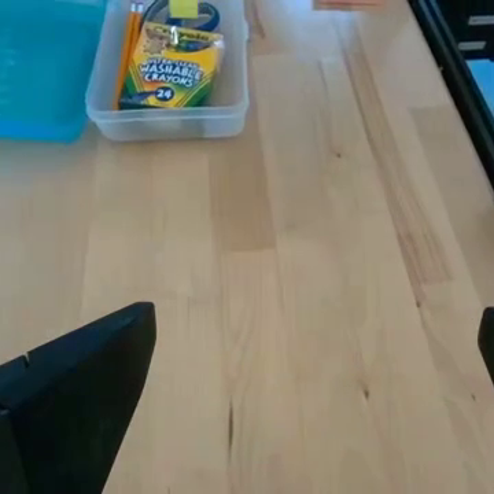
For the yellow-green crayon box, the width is 7.2 cm.
